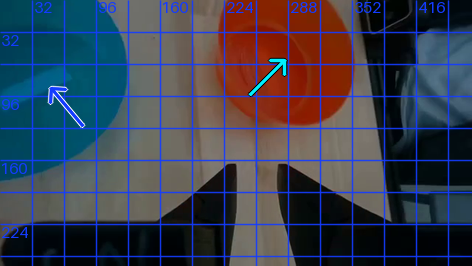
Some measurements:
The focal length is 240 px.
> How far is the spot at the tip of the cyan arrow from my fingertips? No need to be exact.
around 15 cm
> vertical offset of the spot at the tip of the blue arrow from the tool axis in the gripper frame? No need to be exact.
3 cm up
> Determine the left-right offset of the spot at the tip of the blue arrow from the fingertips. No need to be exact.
14 cm left
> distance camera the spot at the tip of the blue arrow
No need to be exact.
around 16 cm
